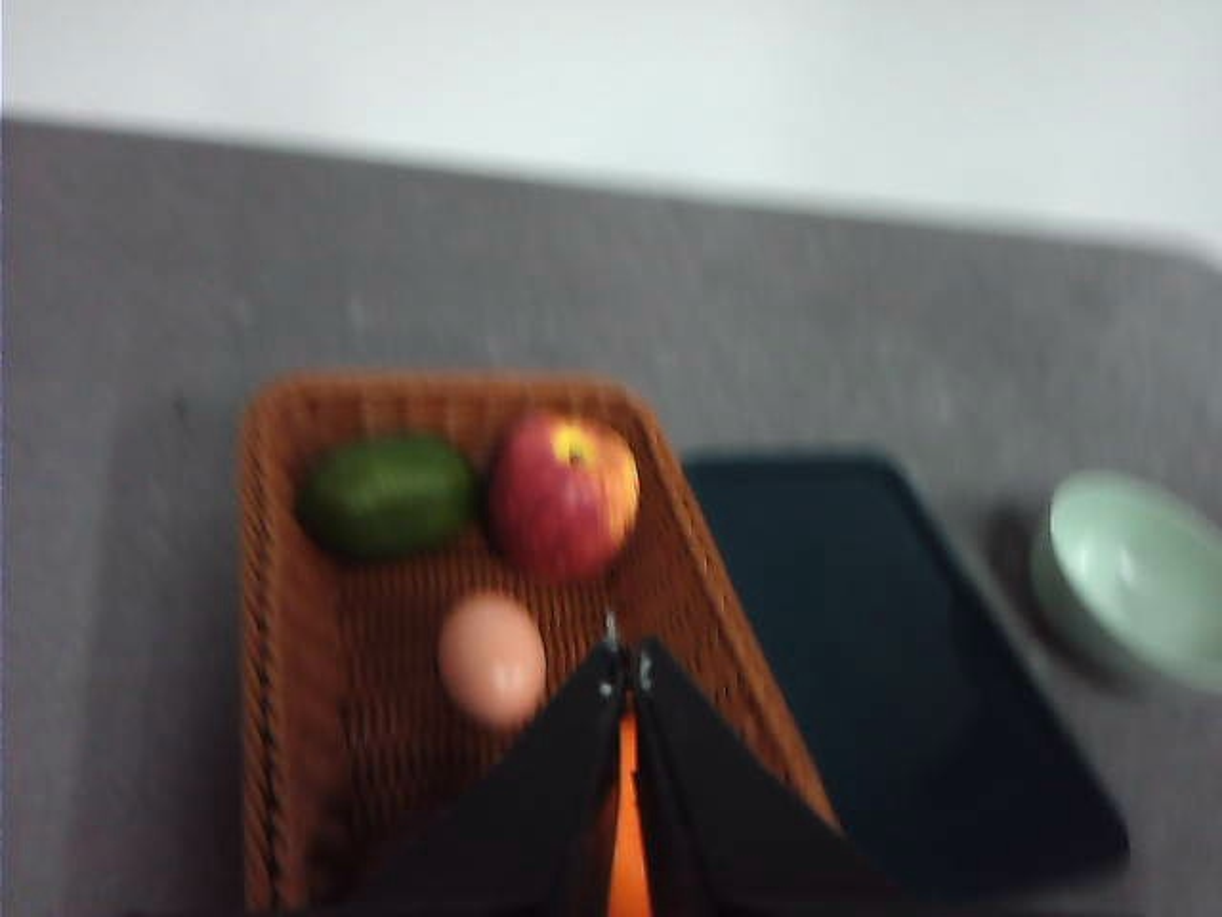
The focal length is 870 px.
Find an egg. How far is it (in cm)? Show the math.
Position in the image: (491, 660)
Endpoints: (482, 595), (502, 731)
Apparent span = sqrt((502 - 482)**2 + (731 - 595)**2) = 137 px
Real span ~ 5.6 cm
Depth = focal length * real span / apparent span = 870 * 5.6 / 137 = 35.6 cm
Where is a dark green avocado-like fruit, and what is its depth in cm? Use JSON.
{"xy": [386, 493], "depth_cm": 37.5}
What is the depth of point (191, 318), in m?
0.500
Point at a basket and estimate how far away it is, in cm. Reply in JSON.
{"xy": [289, 633], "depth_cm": 32.6}
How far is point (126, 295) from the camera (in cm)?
49.9
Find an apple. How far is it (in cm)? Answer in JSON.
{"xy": [564, 493], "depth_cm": 38.1}
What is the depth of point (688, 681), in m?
0.112
